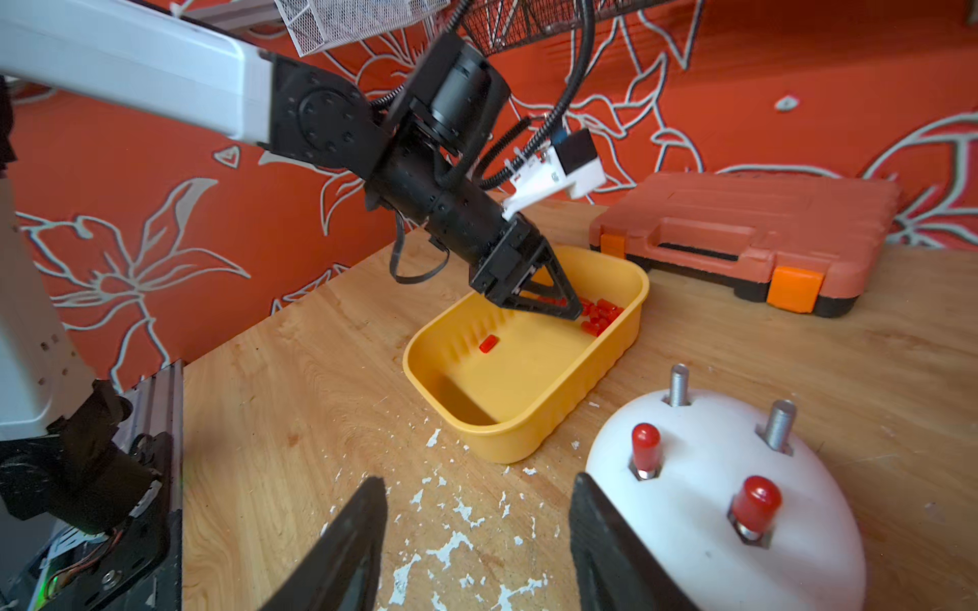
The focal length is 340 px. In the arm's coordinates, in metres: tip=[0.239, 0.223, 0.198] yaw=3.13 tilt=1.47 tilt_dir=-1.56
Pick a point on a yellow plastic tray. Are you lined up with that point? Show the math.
Yellow plastic tray: pixel (504, 395)
Spot straight below the gripper: below the picture
Error right in the picture ~ -0.019 m
Error up in the picture ~ 0.199 m
Picture right, in the arm's axes = (cos(yaw), sin(yaw)) = (cos(3.13), sin(3.13)) = (-1.000, 0.012)
Picture up, in the arm's axes = (-sin(yaw), cos(yaw)) = (-0.012, -1.000)
Move = error right * picture right + error up * picture up = -0.019 * (-1.000, 0.012) + 0.199 * (-0.012, -1.000) = (0.017, -0.199) m
Target = tip + move = (0.239, 0.223) + (0.017, -0.199) = (0.256, 0.024) m
Length of the move = sqrt(0.017**2 + (-0.199)**2) = 0.200 m
Lined up (within 0.02 m)? 0.200 >= 0.02, so no
